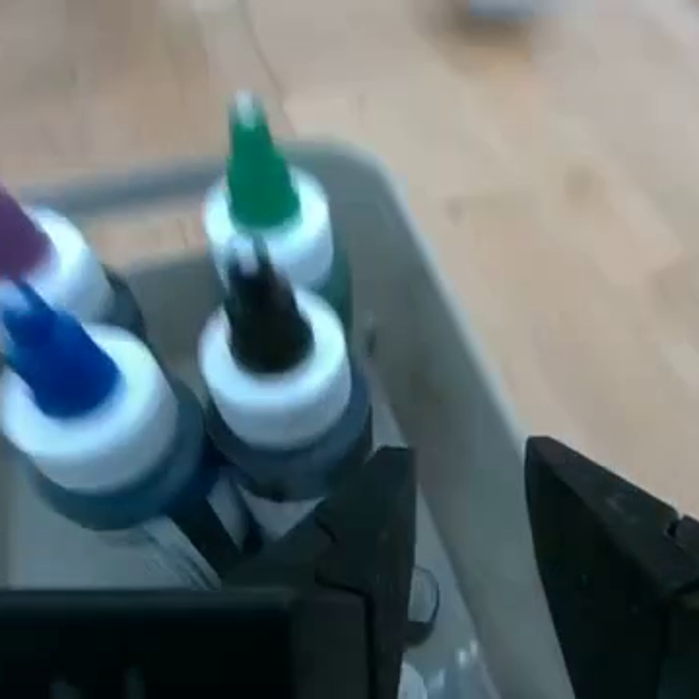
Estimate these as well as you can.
Which direction, right or left as seen in the image, should the blue-tipped bottle at (99, 418) be nudged to get it farther from the green-tipped bottle at (266, 204)? Left.
Which of the two gets the larger horizontal pixel coordinate, the blue-tipped bottle at (99, 418) or the green-tipped bottle at (266, 204)? The green-tipped bottle.
As a diptych made by cutting this image in two, which panel shows the purple-tipped bottle at (12, 243), right or left? Left.
In the camera's view, would moving the gripper a little to the left bring it sideways nearer to the purple-tipped bottle at (12, 243)? Yes.
